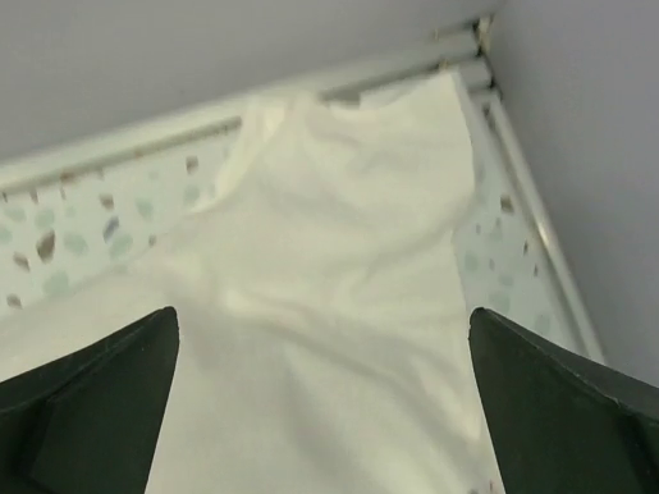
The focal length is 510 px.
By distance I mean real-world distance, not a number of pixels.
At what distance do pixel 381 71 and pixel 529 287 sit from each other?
21.1cm

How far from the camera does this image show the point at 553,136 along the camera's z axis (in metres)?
0.419

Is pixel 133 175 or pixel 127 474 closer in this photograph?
pixel 127 474

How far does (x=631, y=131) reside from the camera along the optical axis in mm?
343

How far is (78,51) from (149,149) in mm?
96

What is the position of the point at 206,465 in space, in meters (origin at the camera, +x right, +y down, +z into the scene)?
(-0.086, 0.152, 0.344)

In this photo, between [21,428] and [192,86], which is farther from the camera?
[192,86]

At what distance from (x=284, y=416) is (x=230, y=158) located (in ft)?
0.637

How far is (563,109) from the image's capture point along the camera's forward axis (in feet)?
1.309

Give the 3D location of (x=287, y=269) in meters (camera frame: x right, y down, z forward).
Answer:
(-0.031, 0.017, 0.372)

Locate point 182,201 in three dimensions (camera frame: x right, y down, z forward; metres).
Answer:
(-0.109, -0.034, 0.372)

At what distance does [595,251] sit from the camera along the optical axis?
410 millimetres

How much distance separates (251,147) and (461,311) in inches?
7.94

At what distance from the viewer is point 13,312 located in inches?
13.66

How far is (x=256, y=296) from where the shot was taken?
36.7cm

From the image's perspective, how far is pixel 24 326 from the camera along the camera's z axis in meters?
0.346

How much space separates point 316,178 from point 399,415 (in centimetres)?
18.6

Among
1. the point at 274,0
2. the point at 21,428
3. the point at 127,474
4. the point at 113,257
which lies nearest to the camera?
the point at 21,428

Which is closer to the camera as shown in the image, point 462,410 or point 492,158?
point 462,410

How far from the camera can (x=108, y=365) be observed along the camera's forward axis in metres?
0.101

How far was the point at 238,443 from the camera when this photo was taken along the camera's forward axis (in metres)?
0.349

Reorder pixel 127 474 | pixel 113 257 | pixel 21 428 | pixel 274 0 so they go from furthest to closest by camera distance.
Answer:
pixel 113 257, pixel 274 0, pixel 127 474, pixel 21 428

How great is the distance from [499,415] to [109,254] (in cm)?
31.2
